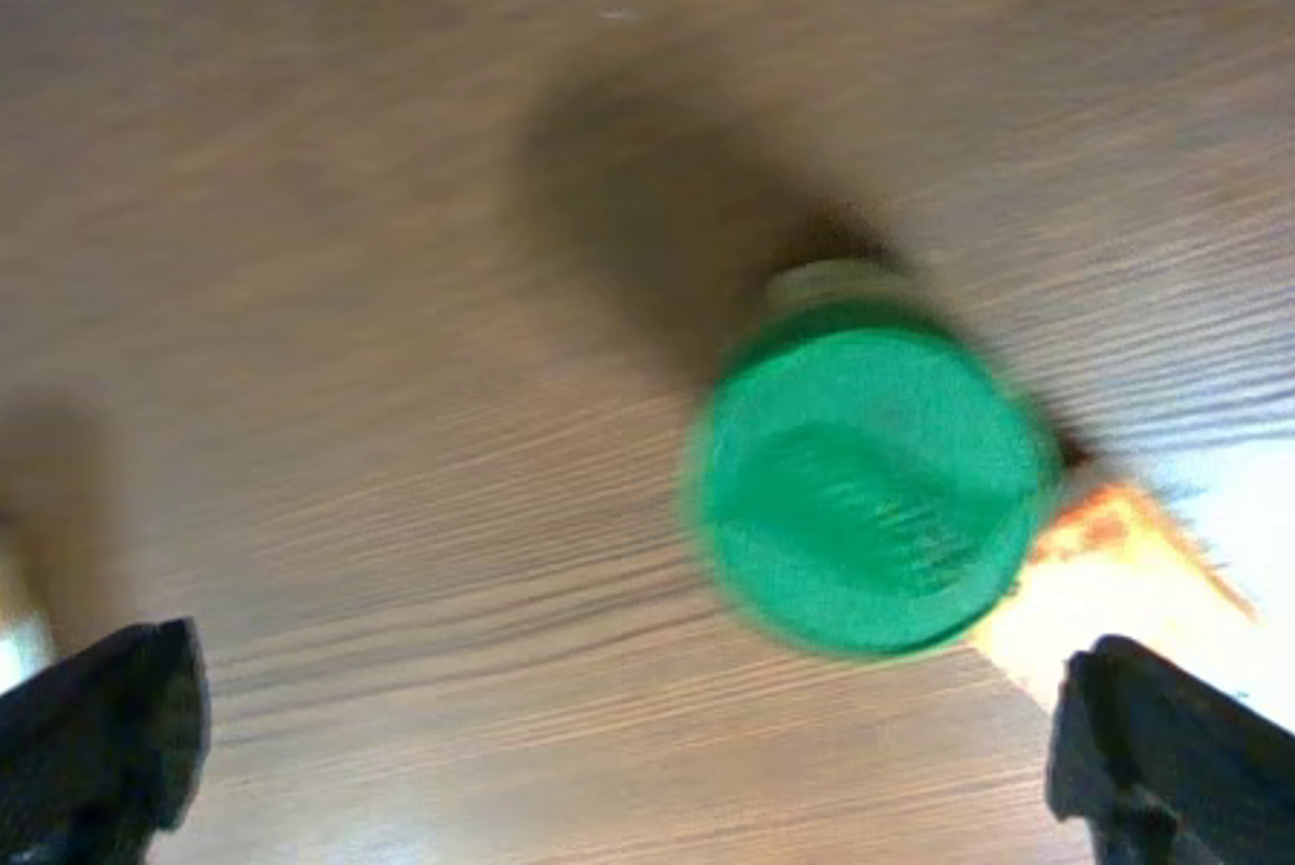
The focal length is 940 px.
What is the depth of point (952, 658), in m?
0.266
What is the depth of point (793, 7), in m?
0.233
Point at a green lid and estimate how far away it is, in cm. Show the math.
Location: (874, 461)
Opposite edges: (743, 601), (978, 365)
Span in the image = √((978 − 743)² + (601 − 365)²) = 333 px
Actual span ≈ 6.4 cm
Depth = focal length × actual span ÷ span in the image = 940 × 6.4 ÷ 333 = 18.1 cm
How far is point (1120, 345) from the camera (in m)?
0.237
